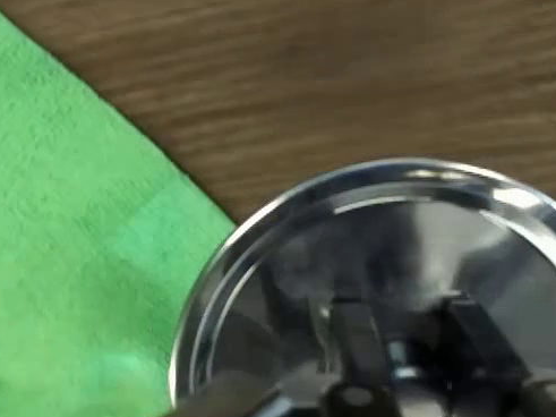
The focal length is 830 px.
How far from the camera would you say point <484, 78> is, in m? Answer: ~0.232m
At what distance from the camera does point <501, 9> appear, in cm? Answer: ~22.4cm
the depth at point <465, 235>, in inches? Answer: ~6.8in
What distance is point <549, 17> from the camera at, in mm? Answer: ~225mm
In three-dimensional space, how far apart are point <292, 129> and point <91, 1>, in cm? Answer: ~6.5cm
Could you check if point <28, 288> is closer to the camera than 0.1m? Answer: No
